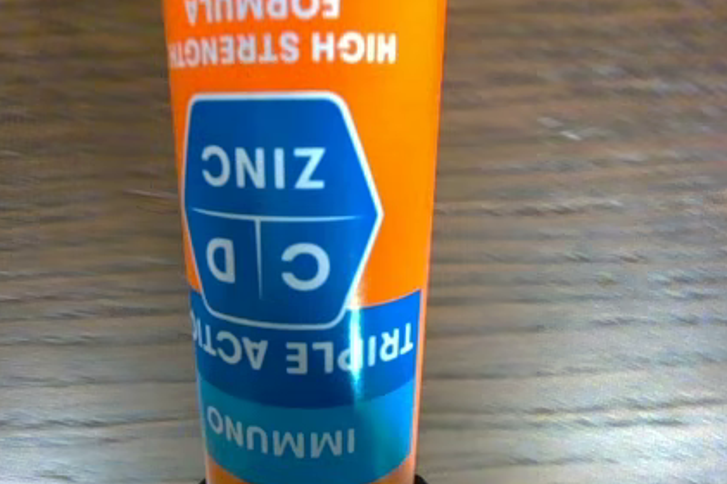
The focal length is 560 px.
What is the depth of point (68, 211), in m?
0.081
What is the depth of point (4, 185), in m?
0.080
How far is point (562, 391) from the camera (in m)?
0.091
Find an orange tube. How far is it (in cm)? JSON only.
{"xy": [306, 71], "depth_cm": 5.3}
